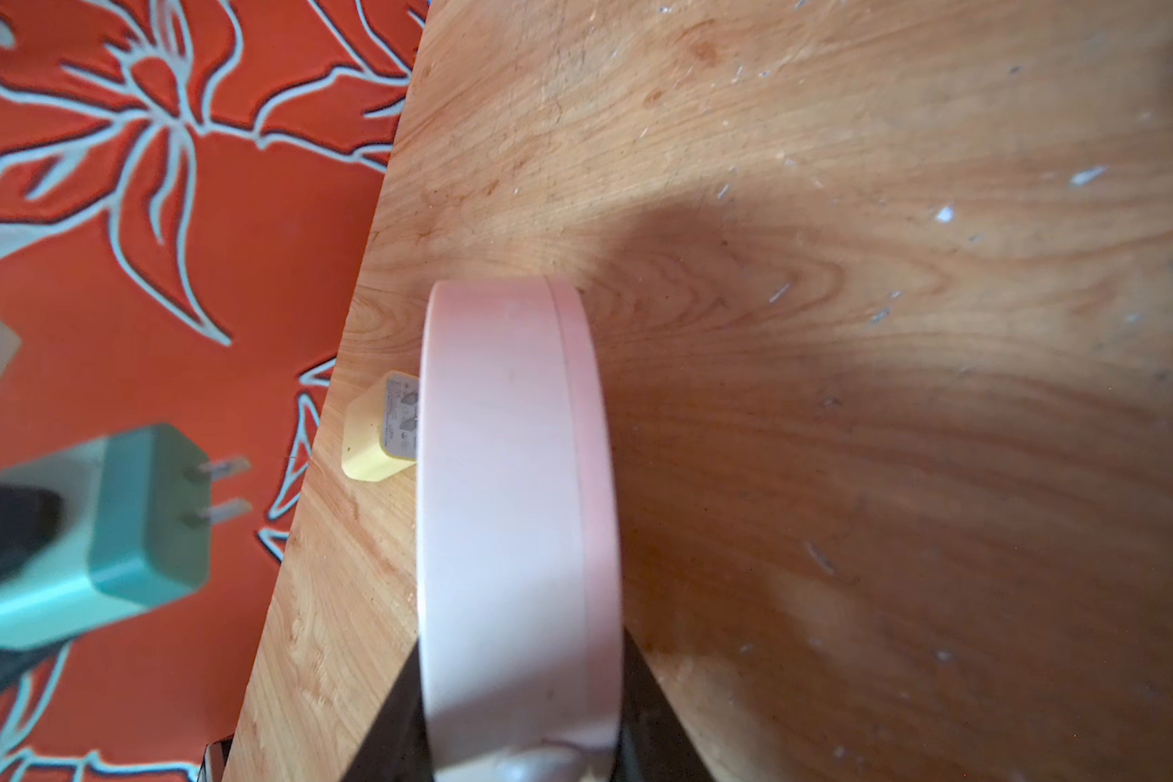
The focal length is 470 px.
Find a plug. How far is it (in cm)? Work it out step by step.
Position in the image: (122, 561)
Endpoints: (61, 451), (118, 620)
Size in pixels = √((118 − 61)² + (620 − 451)²) = 178 px
Physical size ≈ 4.3 cm
Distance = focal length × physical size ÷ size in pixels = 470 × 4.3 ÷ 178 = 11.4 cm
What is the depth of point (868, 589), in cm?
9.1
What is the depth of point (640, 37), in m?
0.181
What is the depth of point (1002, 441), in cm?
8.2
